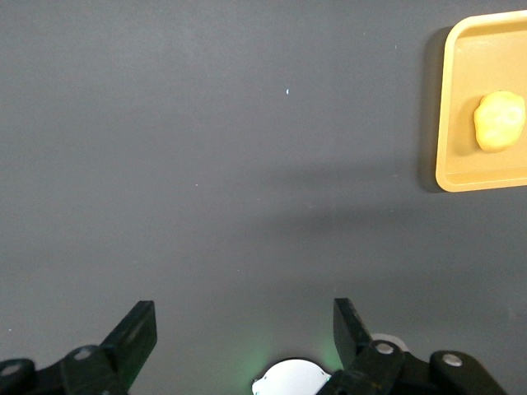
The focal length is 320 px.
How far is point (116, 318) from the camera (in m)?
0.658
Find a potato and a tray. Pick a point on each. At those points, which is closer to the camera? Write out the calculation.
Potato: pixel (500, 121), depth ≈ 47.8 cm
Tray: pixel (461, 176), depth ≈ 54.9 cm
Depths: 47.8 < 54.9
Answer: potato
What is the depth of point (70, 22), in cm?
47.5
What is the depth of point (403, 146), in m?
0.541
